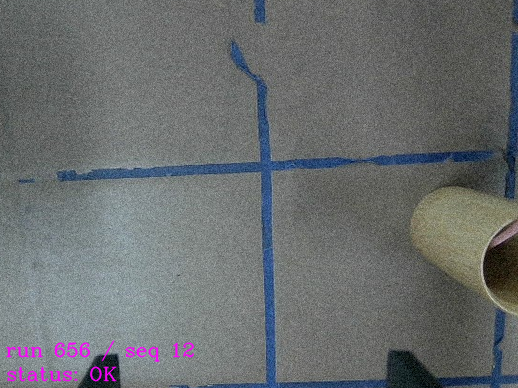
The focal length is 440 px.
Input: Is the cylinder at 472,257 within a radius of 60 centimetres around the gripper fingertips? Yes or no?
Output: Yes
